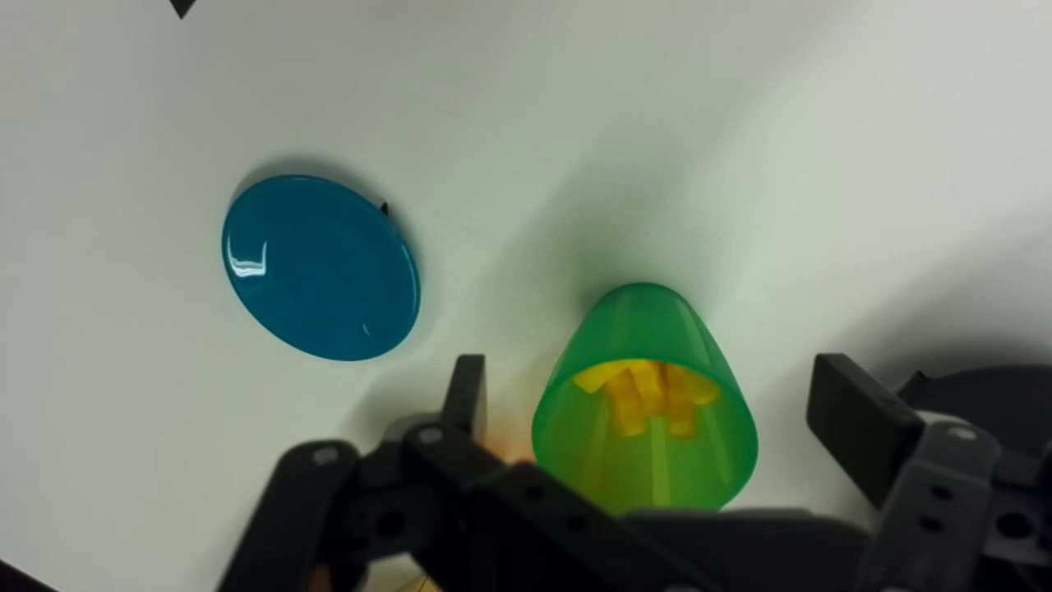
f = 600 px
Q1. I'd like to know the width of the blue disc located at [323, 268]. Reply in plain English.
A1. The width of the blue disc located at [323, 268] is 0.097m.

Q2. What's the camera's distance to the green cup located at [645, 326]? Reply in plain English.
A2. From the look of it, the green cup located at [645, 326] is 0.213m from the camera.

